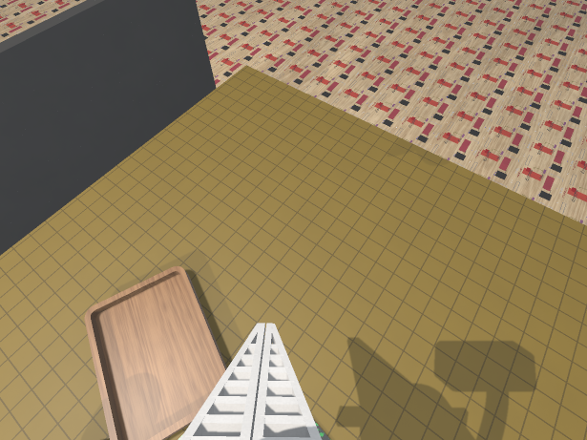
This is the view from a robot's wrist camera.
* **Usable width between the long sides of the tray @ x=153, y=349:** 92 millimeters
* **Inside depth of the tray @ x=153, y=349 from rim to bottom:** 10 millimeters
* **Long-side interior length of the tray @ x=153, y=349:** 127 millimeters
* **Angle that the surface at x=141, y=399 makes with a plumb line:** 90°
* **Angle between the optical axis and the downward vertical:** 29°
